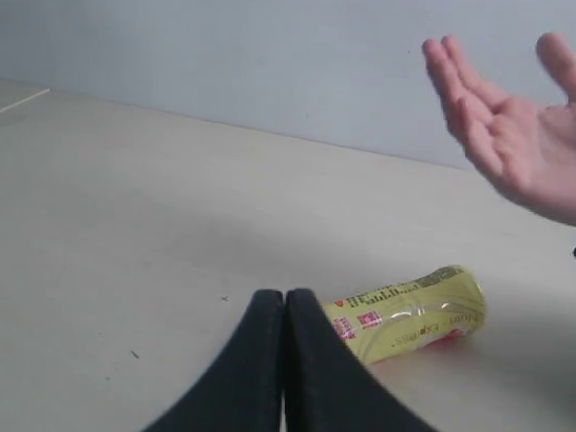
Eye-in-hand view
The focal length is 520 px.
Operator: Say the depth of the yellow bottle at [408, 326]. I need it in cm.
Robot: About 46.5 centimetres.
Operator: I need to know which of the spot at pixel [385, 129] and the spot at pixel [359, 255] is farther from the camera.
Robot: The spot at pixel [385, 129].
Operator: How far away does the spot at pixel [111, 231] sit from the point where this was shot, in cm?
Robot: About 67.5 centimetres.
